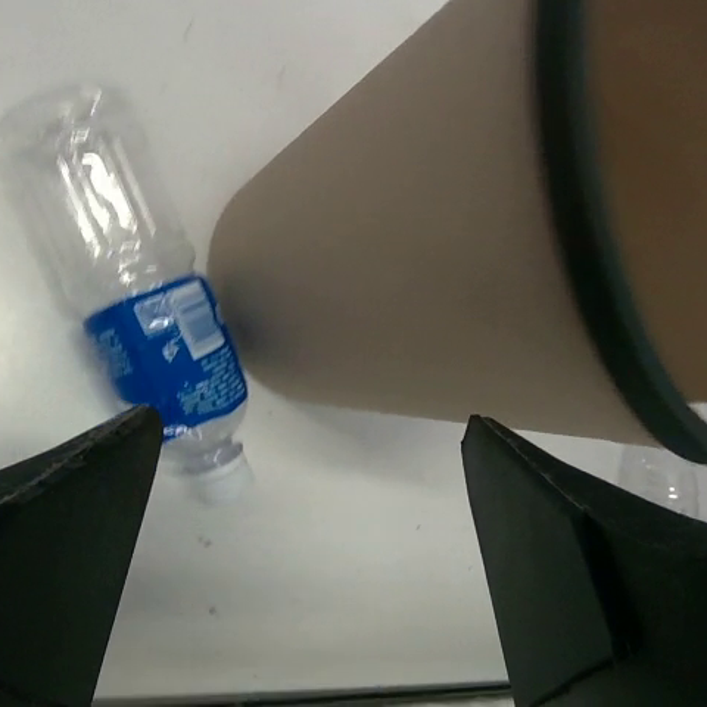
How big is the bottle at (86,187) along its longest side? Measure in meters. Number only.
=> 0.241
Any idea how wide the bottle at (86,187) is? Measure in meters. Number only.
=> 0.068
